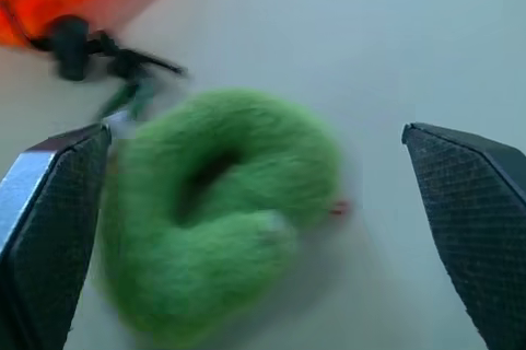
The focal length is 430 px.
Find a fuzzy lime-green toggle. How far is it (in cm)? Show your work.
Pixel: (223, 230)
Edges: (105, 278), (323, 126)
Span in pixels = sqrt((323 - 105)**2 + (278 - 126)**2) = 266 px
Physical span ~ 6.3 cm
Distance from the camera = focal length * physical span / span in pixels = 430 * 6.3 / 266 = 10.2 cm
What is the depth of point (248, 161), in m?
0.11
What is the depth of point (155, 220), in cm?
9.8
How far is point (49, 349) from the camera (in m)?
0.07
